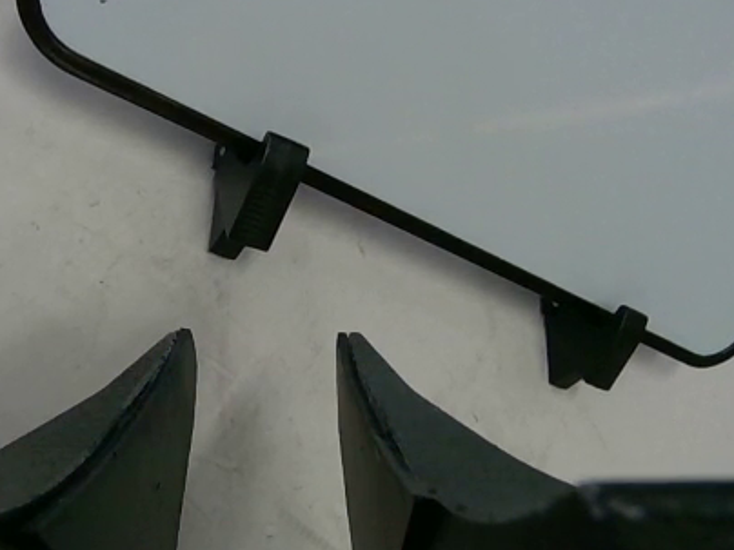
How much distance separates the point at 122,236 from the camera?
19.5 cm

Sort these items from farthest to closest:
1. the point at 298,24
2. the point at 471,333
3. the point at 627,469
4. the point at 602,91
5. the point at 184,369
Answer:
the point at 627,469, the point at 471,333, the point at 602,91, the point at 298,24, the point at 184,369

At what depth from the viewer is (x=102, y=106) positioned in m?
0.206

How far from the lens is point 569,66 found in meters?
0.232

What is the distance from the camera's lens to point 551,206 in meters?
0.248

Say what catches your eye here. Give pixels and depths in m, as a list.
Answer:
- board (475,42): 0.215 m

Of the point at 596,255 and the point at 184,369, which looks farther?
the point at 596,255

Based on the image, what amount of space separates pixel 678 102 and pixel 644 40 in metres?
0.028

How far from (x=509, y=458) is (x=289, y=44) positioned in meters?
0.143

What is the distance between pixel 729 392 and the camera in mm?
362

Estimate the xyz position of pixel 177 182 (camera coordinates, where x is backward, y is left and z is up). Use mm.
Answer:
(-213, 58, 28)

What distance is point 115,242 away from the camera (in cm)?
19.4

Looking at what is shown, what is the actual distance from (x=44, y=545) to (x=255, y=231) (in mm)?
143

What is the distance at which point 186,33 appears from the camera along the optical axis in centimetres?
18.4

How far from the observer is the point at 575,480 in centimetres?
27.0

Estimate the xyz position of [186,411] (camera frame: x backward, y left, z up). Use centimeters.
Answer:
(-13.2, 3.4, -2.6)

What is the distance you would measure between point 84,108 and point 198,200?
4.3 centimetres

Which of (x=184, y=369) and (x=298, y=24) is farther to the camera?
(x=298, y=24)
